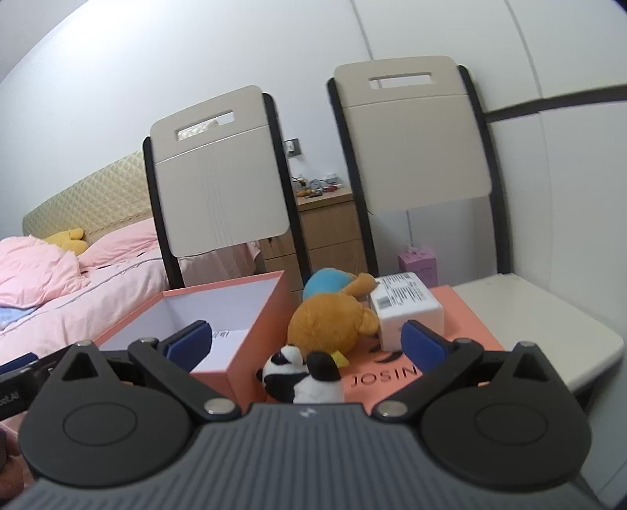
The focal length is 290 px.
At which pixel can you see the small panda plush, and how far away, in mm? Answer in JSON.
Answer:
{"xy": [282, 373], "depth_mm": 291}

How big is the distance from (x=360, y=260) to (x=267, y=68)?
1.063m

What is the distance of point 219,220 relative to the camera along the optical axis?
1.999ft

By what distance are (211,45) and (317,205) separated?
113.6 cm

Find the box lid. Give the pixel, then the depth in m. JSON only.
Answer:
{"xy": [466, 318], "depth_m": 0.384}

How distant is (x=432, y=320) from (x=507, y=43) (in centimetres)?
52.3

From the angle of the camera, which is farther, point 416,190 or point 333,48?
point 333,48

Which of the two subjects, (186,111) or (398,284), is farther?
(186,111)

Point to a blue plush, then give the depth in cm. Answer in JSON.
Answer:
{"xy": [325, 283], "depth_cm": 46.3}

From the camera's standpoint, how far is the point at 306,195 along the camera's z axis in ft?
4.259

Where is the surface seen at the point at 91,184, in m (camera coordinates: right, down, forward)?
(-1.241, -0.403, 1.333)

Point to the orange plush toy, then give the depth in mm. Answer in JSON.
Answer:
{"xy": [329, 324], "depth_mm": 344}

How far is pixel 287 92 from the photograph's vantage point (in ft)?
4.278

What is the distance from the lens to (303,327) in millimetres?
353

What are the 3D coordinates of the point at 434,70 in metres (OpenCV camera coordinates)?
(0.285, -0.404, 0.508)

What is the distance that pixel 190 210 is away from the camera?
0.614 m

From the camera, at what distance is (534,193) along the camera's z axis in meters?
0.423

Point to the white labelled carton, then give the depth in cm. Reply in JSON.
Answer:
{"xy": [409, 310], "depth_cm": 34.8}

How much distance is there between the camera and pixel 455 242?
0.909 meters

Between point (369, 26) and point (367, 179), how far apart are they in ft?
3.636

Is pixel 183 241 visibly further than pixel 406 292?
Yes

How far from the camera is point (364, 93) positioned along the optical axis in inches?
20.95
